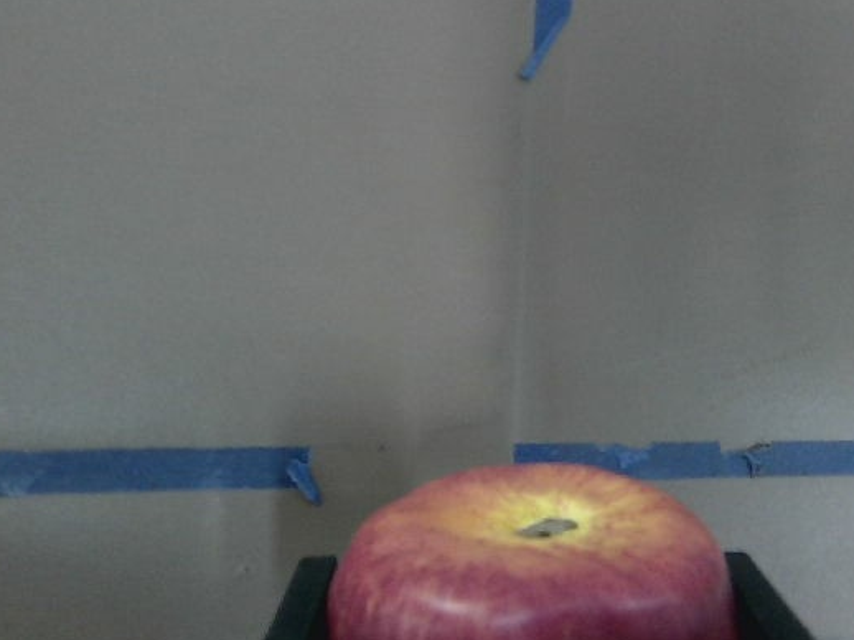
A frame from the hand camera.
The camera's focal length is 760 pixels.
(1) Hey, is the apple at <528, 583> within 3.7 centimetres of your fingertips right now?
Solution: yes
